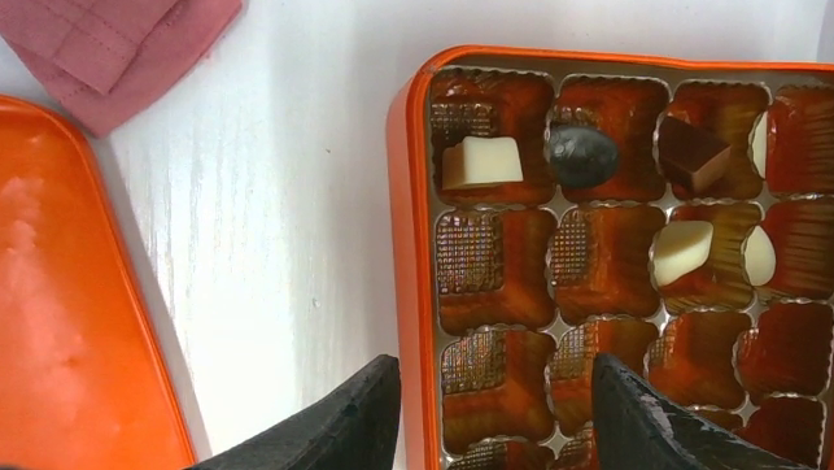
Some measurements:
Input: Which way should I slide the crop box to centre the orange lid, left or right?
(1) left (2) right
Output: 1
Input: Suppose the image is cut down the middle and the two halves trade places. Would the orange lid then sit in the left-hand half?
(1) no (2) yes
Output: 1
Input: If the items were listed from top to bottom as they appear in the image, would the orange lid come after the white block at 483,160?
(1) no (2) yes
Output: 2
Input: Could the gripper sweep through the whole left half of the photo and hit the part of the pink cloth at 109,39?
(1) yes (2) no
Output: 1
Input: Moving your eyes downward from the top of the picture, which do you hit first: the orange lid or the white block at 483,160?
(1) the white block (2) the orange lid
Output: 1
